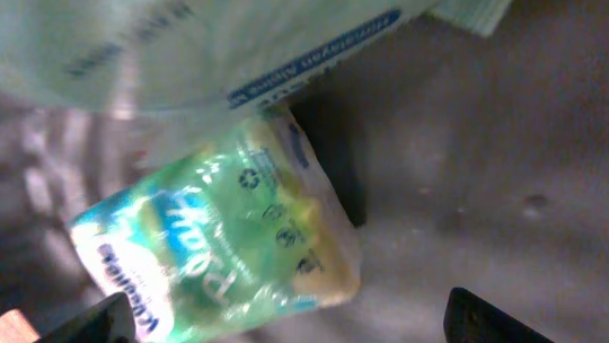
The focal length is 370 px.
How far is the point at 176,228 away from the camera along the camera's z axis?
0.089m

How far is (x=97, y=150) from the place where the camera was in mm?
127

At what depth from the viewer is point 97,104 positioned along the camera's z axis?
0.060 meters

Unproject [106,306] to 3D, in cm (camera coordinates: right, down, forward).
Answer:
(-4.6, 3.1, 8.2)

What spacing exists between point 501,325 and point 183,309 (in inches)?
3.07

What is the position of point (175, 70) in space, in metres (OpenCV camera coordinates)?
(-0.021, -0.016, 0.058)

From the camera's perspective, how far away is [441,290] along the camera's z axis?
0.373ft

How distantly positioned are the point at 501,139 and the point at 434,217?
0.027 meters

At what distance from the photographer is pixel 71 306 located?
150 millimetres

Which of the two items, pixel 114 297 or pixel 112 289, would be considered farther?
pixel 112 289

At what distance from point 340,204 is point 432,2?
6.0 centimetres

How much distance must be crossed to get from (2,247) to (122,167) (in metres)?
0.068

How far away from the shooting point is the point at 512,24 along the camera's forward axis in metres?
0.087

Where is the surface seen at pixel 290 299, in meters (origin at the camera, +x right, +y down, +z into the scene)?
(-0.003, 0.031, 0.089)

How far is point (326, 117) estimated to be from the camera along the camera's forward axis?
0.342 feet

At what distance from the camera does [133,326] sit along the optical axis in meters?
0.095

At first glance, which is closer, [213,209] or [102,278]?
[213,209]

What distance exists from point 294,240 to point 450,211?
0.049 m

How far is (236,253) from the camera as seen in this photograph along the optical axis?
8.7 centimetres

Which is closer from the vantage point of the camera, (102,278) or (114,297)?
(114,297)

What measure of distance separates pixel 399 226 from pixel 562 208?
4.2cm
